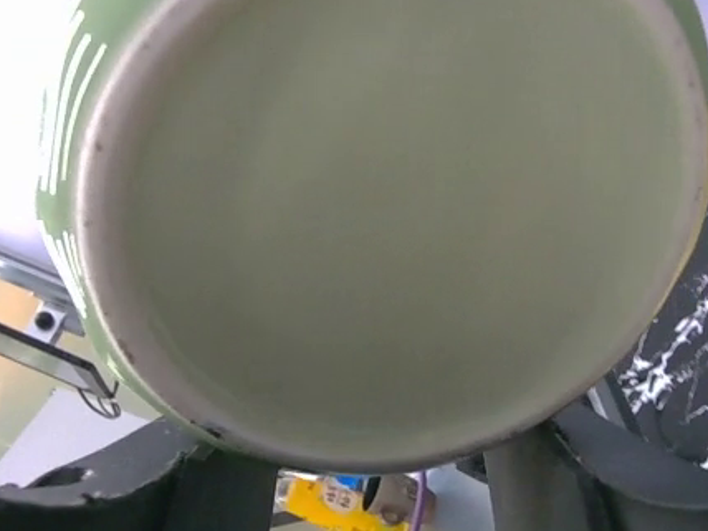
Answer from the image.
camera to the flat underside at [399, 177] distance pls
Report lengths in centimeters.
7.7 cm
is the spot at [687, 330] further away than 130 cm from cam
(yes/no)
No
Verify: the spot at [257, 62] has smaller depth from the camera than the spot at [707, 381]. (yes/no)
Yes
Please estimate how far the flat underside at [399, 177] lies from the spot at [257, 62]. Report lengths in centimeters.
2.1 cm
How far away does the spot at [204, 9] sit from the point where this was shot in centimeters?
6.3 cm
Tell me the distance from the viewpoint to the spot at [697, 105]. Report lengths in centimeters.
7.5 cm
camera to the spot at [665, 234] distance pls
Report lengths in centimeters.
8.2 cm
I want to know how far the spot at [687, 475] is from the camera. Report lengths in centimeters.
7.0 cm
